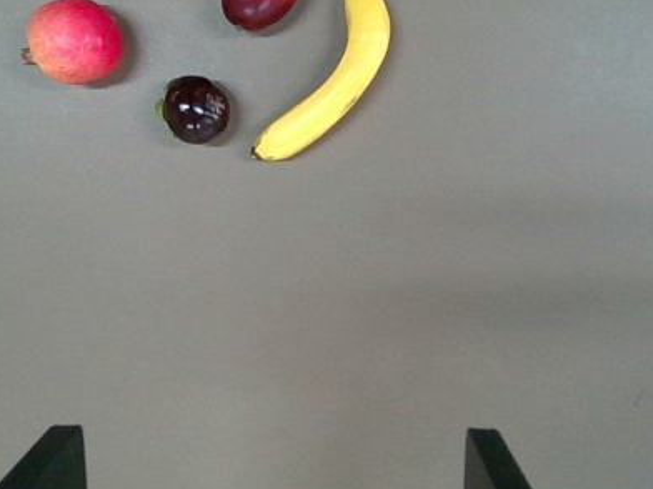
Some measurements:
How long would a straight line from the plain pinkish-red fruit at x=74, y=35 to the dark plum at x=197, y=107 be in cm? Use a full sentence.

Measured point to point, the plain pinkish-red fruit at x=74, y=35 and the dark plum at x=197, y=107 are 11.8 cm apart.

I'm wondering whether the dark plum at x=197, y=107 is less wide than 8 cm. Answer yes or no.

Yes

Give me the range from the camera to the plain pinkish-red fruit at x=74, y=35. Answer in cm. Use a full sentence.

The plain pinkish-red fruit at x=74, y=35 is at a depth of 54.2 cm.

